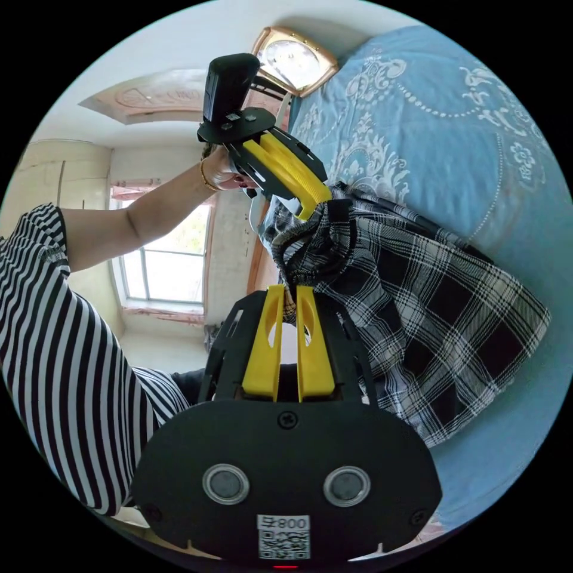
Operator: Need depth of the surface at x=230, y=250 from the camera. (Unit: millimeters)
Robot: 2663 millimeters
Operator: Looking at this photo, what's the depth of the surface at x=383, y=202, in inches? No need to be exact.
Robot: 8 inches
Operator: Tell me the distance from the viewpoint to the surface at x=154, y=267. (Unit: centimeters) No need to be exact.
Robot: 250 centimeters
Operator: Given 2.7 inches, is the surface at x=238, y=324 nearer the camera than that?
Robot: No
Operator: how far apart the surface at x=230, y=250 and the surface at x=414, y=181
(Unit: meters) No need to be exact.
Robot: 2.78 meters
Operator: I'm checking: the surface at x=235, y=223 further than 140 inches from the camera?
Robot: No
